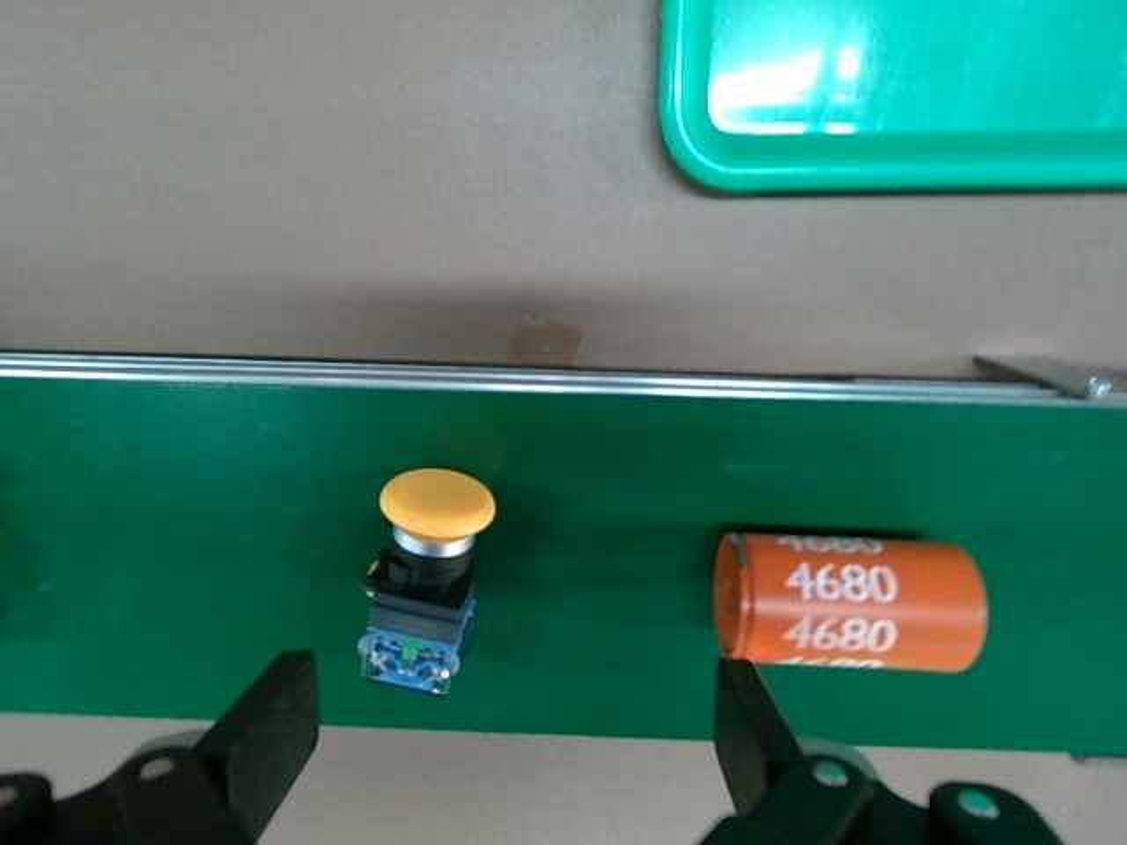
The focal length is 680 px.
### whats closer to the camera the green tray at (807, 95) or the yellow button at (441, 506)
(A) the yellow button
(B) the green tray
A

